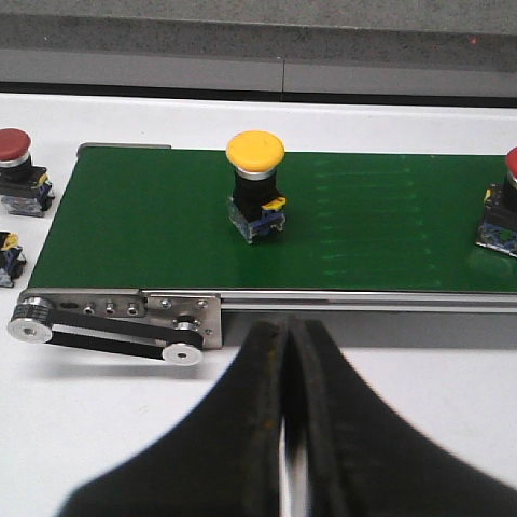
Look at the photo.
Prompt: I'm curious how wide the yellow button at (x=255, y=151) is. In centimeters, please. Digits only.
Response: 3.7

Prompt: Depth estimate for the yellow button at (x=255, y=151), please. In centimeters, please. Digits only.
Response: 33.8

